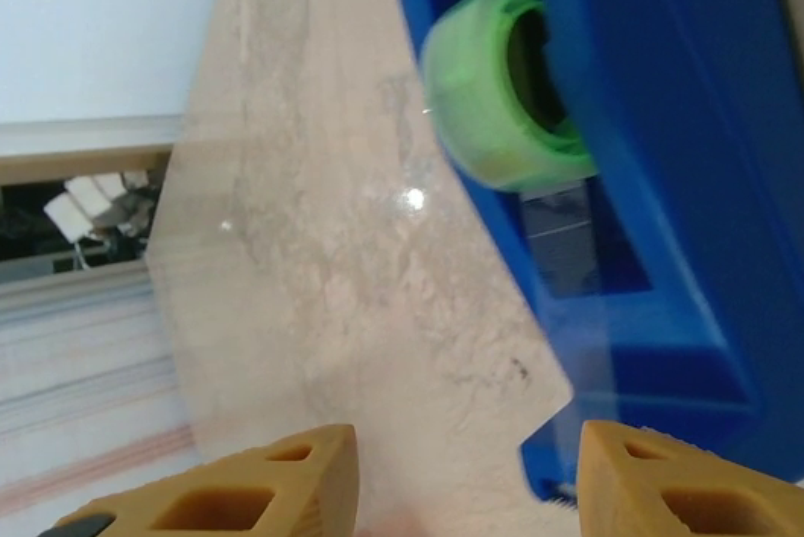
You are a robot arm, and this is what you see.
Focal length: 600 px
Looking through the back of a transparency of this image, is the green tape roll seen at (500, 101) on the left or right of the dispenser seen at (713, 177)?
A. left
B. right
B.

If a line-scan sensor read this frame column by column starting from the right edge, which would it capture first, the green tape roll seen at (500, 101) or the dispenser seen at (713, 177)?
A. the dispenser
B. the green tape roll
A.

